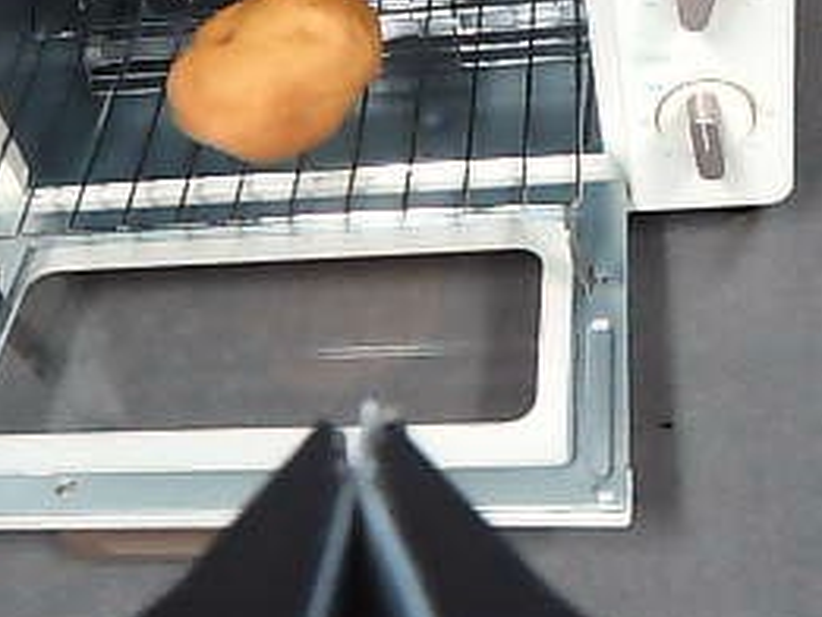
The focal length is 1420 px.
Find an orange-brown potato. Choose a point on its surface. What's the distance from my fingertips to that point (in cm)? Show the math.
Where the fingertips would meet: at (367, 451), depth ~ 13.4 cm
Orange-brown potato: at (269, 73), depth ~ 53.4 cm
Forward = object depth - fingertip depth = 53.4 - 13.4 = 40.0 cm
Right of the fingertips ~ -3.7 cm
Down from the fingertips ~ -6.5 cm
Total distance = sqrt(forward**2 + right**2 + down**2) = sqrt(40.0**2 + (-3.7)**2 + (-6.5)**2) = 40.7 cm
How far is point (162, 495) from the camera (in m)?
0.510
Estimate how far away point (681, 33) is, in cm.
51.4
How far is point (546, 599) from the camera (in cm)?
9.6
